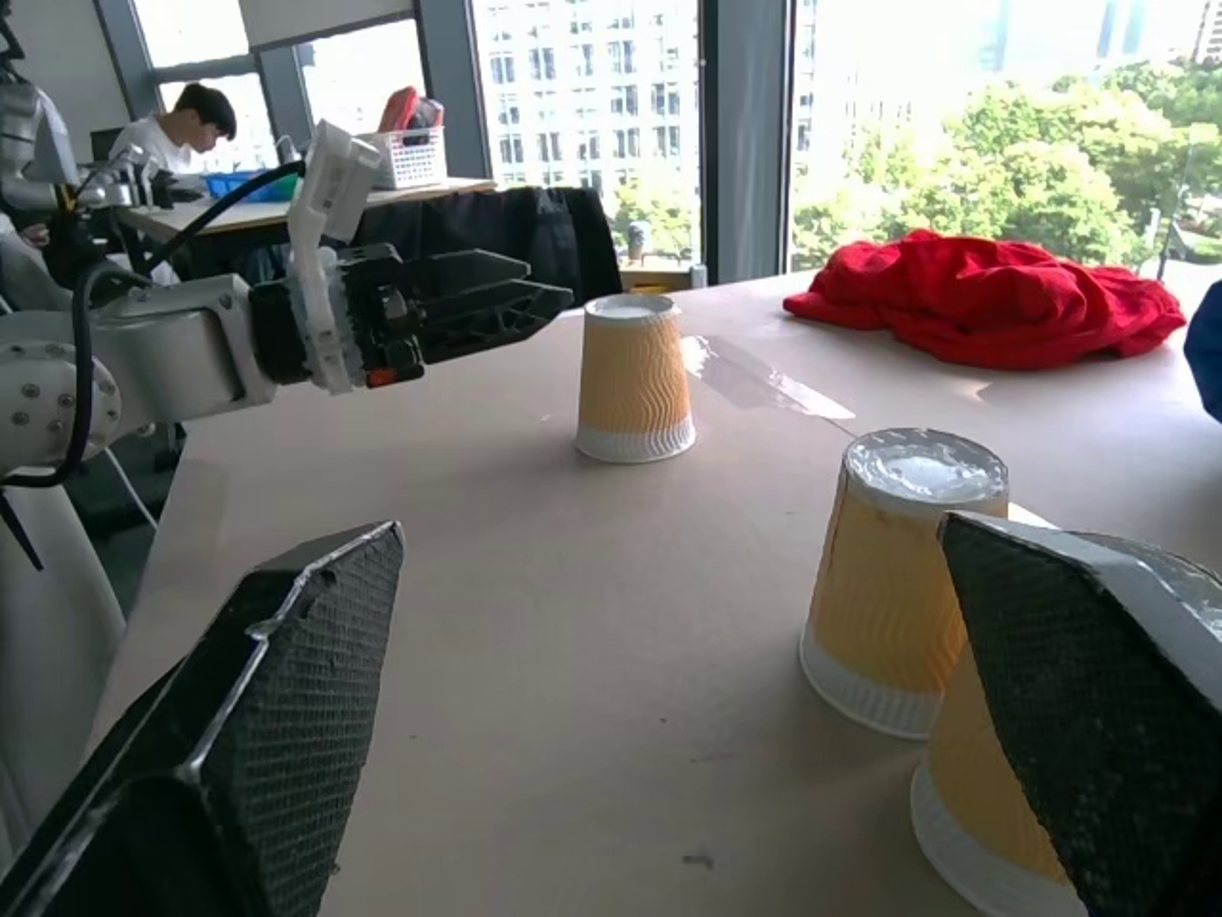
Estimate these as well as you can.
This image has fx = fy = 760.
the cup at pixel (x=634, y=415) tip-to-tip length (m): 0.097
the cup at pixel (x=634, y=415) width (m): 0.060
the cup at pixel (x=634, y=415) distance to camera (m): 0.429
